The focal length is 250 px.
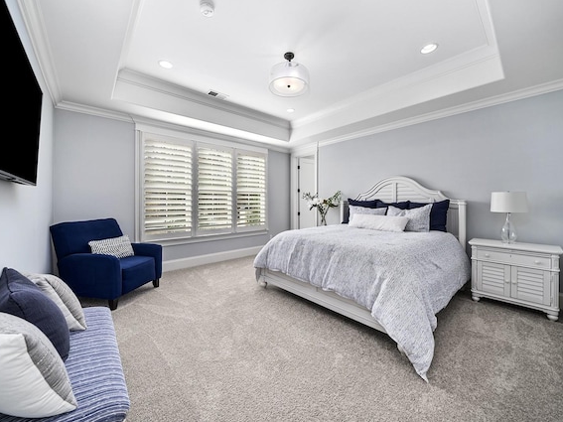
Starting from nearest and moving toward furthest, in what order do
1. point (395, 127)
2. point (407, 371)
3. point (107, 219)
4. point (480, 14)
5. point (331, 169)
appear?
point (407, 371) < point (480, 14) < point (107, 219) < point (395, 127) < point (331, 169)

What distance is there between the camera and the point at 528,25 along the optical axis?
1.96 meters

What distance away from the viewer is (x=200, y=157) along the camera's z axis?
4.55 m

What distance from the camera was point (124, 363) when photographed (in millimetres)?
1858

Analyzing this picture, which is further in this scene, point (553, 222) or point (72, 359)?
point (553, 222)

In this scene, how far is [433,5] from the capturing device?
2136mm

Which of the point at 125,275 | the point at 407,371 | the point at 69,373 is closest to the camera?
the point at 69,373

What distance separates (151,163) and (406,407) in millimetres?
4219

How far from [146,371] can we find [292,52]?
3233 millimetres

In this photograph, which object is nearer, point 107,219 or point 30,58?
point 30,58

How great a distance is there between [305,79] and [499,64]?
2088mm

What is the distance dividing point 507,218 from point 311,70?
9.49 feet

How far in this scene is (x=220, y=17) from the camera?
2256 mm

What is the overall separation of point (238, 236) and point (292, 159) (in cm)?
228

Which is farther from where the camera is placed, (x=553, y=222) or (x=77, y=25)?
(x=553, y=222)

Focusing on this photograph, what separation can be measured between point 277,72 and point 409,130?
8.59 ft

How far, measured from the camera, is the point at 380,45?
105 inches

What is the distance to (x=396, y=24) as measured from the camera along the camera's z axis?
236 centimetres

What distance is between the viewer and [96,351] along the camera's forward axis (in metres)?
1.29

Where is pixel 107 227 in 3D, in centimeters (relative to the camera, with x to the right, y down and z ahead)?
(-233, 23, 338)

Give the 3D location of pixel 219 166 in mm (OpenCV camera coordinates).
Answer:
(-1178, -857, 4838)

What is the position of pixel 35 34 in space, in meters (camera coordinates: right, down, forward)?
(-1.87, -1.34, 1.90)

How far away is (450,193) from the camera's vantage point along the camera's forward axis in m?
3.65
